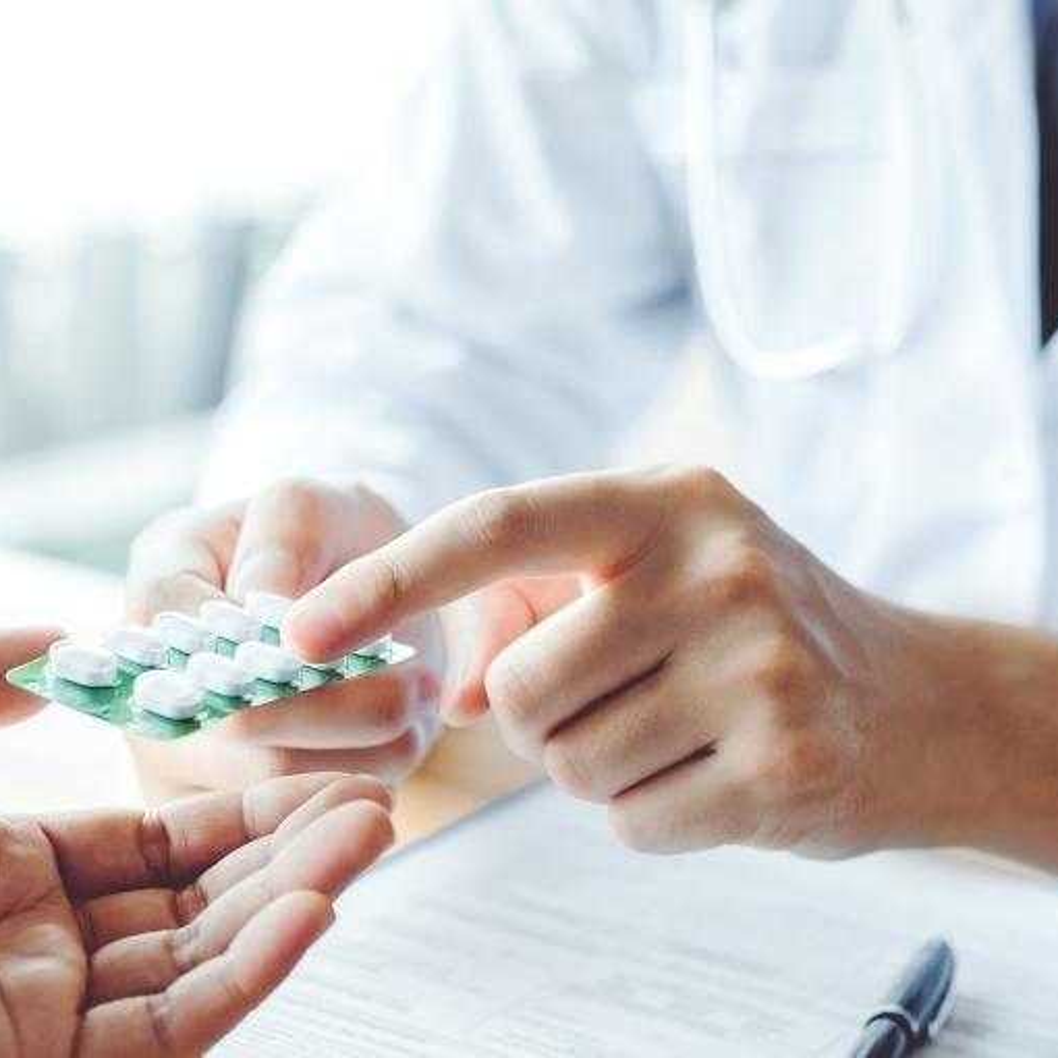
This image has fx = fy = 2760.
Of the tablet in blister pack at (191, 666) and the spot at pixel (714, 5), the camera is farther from the spot at pixel (714, 5).
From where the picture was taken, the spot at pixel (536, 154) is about 90 cm away.
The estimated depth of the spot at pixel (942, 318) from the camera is 81 cm.
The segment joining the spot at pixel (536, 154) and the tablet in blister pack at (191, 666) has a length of 35 cm.
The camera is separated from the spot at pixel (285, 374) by 87 cm.
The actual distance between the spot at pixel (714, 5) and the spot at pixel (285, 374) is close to 18 cm.
